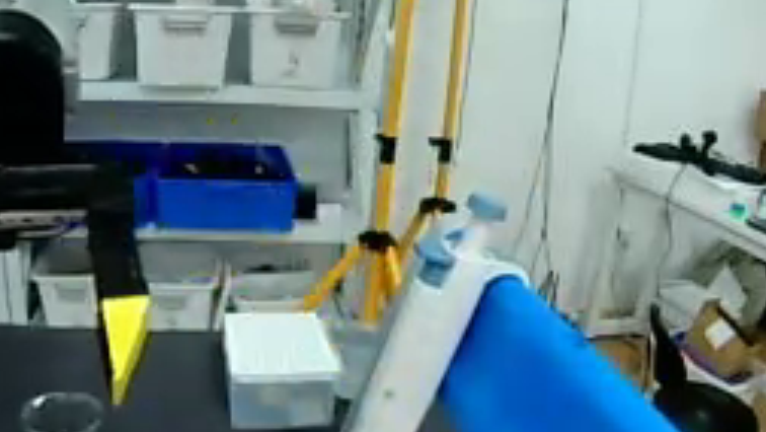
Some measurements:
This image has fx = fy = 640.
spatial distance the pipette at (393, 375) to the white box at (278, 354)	33.5 cm.
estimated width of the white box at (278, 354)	10.8 cm.
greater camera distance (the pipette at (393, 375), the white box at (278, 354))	The white box.
